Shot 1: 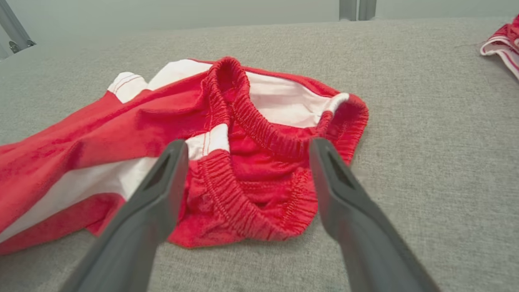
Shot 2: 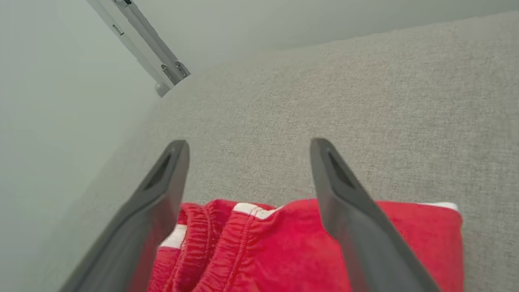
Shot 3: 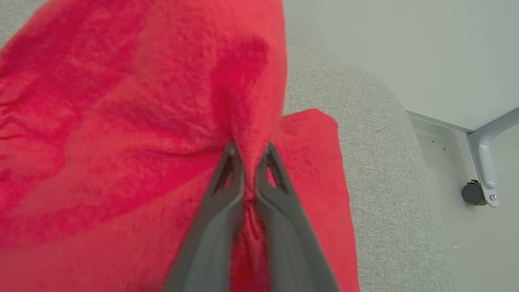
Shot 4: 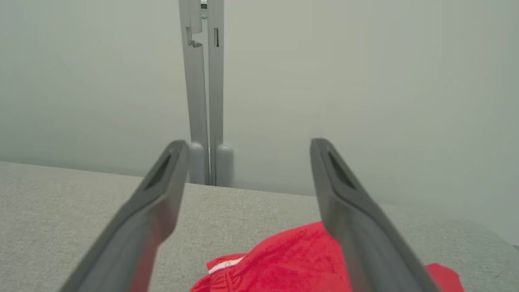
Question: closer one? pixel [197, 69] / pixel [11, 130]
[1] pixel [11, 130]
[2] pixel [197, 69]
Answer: [2] pixel [197, 69]

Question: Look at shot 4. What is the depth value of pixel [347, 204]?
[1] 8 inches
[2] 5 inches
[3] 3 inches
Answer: [3] 3 inches

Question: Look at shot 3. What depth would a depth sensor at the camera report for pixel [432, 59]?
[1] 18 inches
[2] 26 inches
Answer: [2] 26 inches

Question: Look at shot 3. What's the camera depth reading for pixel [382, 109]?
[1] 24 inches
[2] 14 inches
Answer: [2] 14 inches

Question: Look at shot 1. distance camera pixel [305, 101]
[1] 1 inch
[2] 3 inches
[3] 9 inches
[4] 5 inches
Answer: [3] 9 inches

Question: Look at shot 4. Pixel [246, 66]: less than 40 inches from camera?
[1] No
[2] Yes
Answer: [2] Yes

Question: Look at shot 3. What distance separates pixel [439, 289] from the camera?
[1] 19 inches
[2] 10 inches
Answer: [2] 10 inches

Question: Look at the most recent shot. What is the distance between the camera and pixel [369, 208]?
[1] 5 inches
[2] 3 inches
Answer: [2] 3 inches

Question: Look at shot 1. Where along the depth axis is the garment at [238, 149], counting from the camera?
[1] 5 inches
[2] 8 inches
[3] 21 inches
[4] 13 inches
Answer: [2] 8 inches

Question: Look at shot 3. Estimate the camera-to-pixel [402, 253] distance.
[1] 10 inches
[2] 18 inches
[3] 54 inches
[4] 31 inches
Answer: [1] 10 inches

